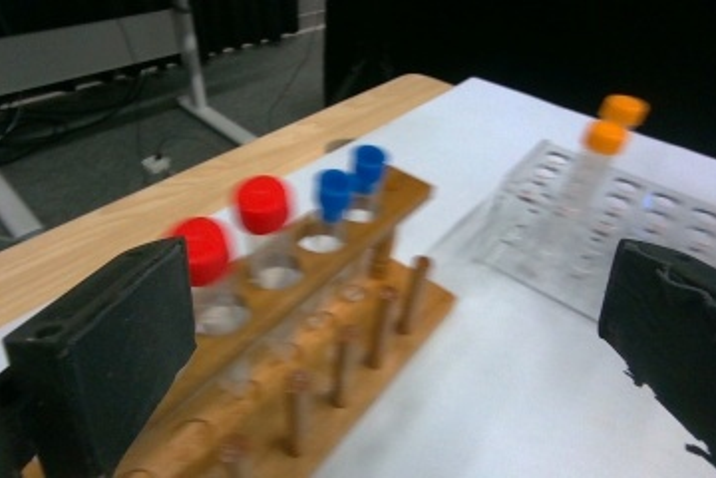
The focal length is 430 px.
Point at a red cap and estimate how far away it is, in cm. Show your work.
Location: (261, 194)
Edges: (263, 176), (263, 234)
Apparent span = 234 - 176 = 58 px
Real span ≈ 2.1 cm
Distance = focal length · real span / apparent span = 430 · 2.1 / 58 = 15.6 cm
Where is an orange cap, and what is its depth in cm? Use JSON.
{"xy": [623, 108], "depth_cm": 25.9}
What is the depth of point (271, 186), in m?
0.15
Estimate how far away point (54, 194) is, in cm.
131.1
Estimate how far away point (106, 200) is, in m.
1.30
